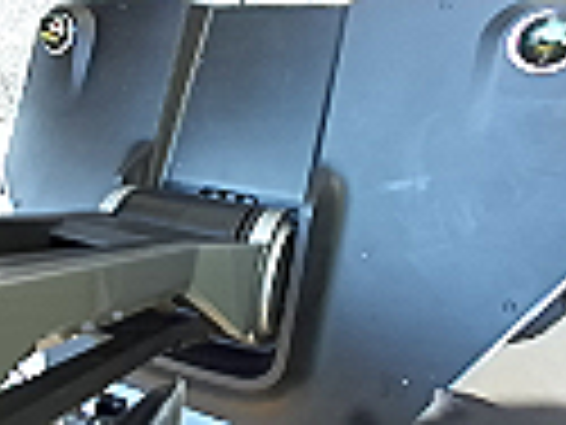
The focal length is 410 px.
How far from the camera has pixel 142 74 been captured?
48.6 cm

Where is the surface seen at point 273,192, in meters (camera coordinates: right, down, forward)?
(-0.011, -0.023, 0.455)

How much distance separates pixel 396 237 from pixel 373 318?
0.259ft

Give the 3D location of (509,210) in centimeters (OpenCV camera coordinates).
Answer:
(19.9, -0.2, 37.8)

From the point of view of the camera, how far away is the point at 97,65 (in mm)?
500

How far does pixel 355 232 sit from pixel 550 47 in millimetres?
237

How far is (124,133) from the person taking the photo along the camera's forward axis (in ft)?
1.605

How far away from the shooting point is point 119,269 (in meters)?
0.185

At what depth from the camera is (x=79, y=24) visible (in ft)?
1.652

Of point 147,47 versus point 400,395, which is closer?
point 400,395

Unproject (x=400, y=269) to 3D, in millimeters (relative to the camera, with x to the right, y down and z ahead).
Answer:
(108, 53, 389)

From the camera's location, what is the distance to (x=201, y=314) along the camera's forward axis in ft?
0.960

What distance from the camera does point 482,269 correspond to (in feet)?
1.232

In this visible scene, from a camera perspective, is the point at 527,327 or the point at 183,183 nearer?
the point at 527,327

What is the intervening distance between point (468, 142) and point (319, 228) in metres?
0.159

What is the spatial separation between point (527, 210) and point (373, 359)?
0.190 metres

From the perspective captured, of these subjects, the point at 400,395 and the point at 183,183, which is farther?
the point at 183,183

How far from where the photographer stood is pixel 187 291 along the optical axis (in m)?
0.258

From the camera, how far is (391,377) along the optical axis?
38.1cm

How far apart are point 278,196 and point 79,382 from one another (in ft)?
0.975

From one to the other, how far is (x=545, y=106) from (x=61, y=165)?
53.5 cm
